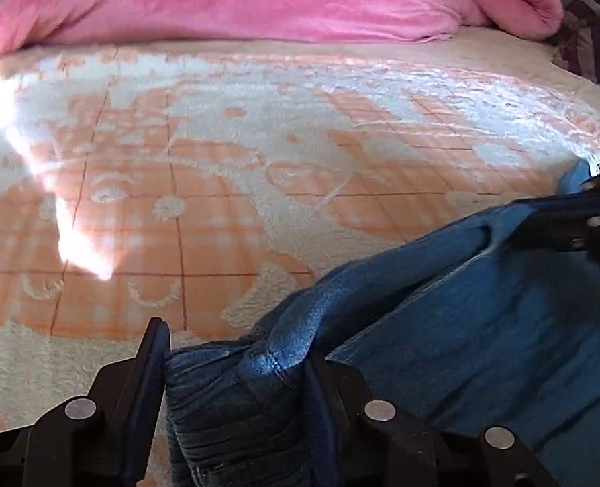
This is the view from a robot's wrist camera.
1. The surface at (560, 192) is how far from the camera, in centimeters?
around 33.9 centimeters
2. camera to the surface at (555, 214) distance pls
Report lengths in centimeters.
around 15.4 centimeters
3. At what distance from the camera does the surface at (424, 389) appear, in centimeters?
around 15.4 centimeters
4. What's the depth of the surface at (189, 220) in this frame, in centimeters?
around 28.1 centimeters
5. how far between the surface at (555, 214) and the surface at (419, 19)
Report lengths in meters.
around 0.740 meters
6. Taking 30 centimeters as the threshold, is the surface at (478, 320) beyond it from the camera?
no
